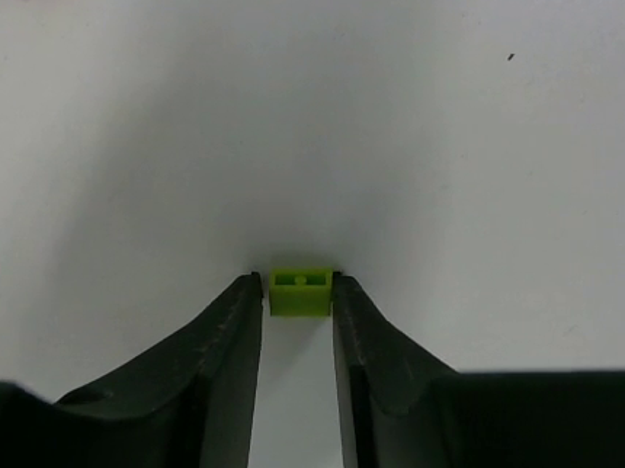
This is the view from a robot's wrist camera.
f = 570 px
Of the spot at pixel (442,7) and the spot at pixel (390,366), which sits deeper in the scene?
spot at pixel (442,7)

Give the depth of the spot at pixel (510,64) relative to the camera. (in meters) No need to be exact. Number only.
0.12

How much greater is the camera distance to the spot at pixel (29,294) than to the spot at pixel (234,166), in meters? No need to be exact. Number only.
0.02

Estimate, in the real 3D scene, the distance from the spot at pixel (85,259) to the spot at pixel (510,64). (in meters) No need to be exact. Number only.
0.11

Between the spot at pixel (10,294) and the spot at pixel (390,366), how far is it, in meters? No need to be exact. Number only.
0.12

Find the distance between the spot at pixel (85,259) and the camera. (in meters) No need to be exact. Number only.
0.15

Find the distance between the spot at pixel (10,294) and the camera. (in meters) No need to be exact. Number only.
0.15

What's the as-the-crow-flies distance from the spot at pixel (442,7) to the spot at pixel (234,166), in meters? No need to be exact. Number only.
0.06

